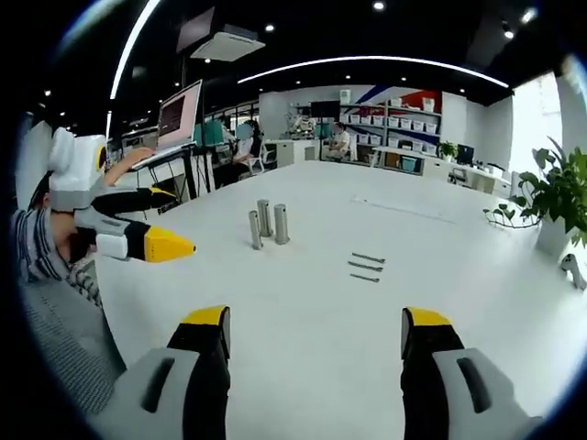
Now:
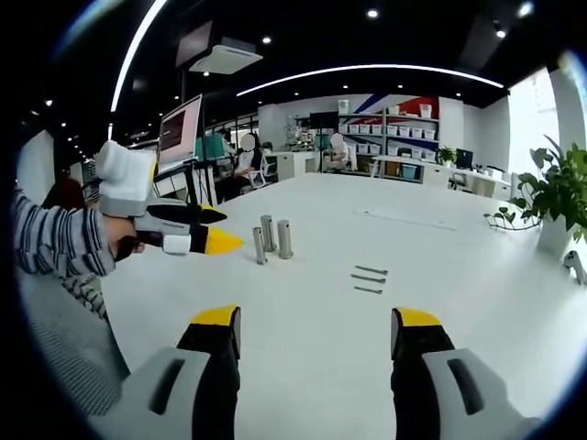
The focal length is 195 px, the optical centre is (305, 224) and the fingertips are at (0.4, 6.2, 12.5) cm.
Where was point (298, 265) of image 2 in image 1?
[295, 251]
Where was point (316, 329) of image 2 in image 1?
[312, 317]
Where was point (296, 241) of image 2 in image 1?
[293, 227]
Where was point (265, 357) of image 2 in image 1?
[261, 348]
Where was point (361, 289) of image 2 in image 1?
[358, 276]
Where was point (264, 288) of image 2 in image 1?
[260, 274]
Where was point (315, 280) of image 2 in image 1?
[312, 267]
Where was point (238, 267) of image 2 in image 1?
[234, 252]
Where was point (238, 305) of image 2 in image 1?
[228, 304]
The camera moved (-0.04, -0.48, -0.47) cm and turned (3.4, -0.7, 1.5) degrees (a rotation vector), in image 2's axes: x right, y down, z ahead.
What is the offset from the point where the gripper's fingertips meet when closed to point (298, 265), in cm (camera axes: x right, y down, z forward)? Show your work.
Match in image 1: (295, 251)
Lens distortion: small
Corrected for the turn = (295, 251) rotated by (-3.4, 0.7, -1.5) degrees = (298, 263)
Parallax in y = 263 - 265 = -2 px, too small to triangulate
Depth ~ 30.8 cm
Right of the camera ~ -1.1 cm
Down from the camera ~ 6.7 cm
From the fingertips = (right, down, depth) - fingertips = (-1.1, 6.7, 30.8) - (0.4, 6.2, 12.5) = (-1.5, 0.5, 18.3) cm
Would closing now pinch that exact spot? no
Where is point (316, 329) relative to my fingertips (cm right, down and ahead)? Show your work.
Match in image 1: (312, 317)
Lens distortion: small
Corrected for the turn = (312, 317) rotated by (-3.4, 0.7, -1.5) degrees = (317, 331)
Parallax in y = 331 - 329 = 2 px, too small to triangulate
Depth ~ 19.1 cm
Right of the camera ~ 1.3 cm
Down from the camera ~ 11.6 cm
From the fingertips = (right, down, depth) - fingertips = (1.3, 11.6, 19.1) - (0.4, 6.2, 12.5) = (0.9, 5.4, 6.6) cm
Would closing now pinch that exact spot? no
